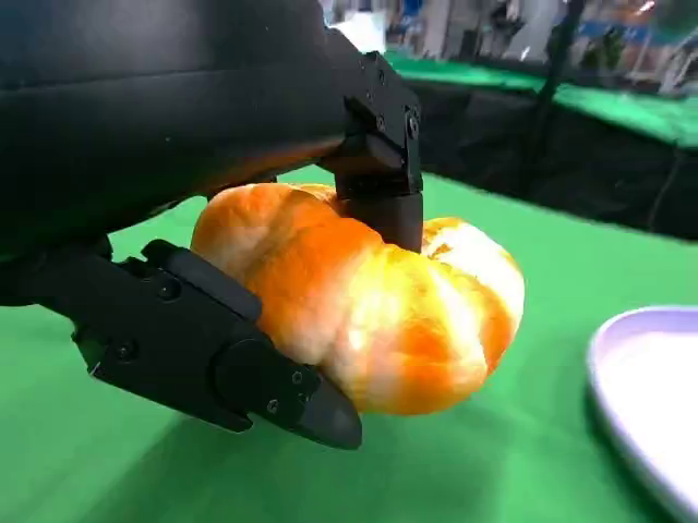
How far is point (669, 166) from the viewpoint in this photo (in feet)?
2.37

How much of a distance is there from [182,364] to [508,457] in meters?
0.16

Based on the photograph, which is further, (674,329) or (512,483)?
(674,329)

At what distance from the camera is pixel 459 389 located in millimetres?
116

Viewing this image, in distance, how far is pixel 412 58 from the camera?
1056 mm

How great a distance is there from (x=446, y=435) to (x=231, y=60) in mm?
181

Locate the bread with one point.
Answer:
[371,311]

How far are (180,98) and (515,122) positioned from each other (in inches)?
33.28

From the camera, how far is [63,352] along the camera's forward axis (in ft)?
0.72

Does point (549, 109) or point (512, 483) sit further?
point (549, 109)

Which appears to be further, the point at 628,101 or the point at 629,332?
the point at 628,101

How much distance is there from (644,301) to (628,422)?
16.1 cm

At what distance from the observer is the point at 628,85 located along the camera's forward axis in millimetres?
1039

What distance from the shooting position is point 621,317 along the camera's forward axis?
0.805 feet

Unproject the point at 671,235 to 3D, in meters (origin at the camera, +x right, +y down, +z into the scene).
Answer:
(0.564, -0.049, 0.757)

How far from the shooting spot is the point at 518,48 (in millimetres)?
1420

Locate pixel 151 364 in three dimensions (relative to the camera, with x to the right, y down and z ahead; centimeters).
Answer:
(-3.7, 1.9, 7.8)

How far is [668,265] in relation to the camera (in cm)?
40.2
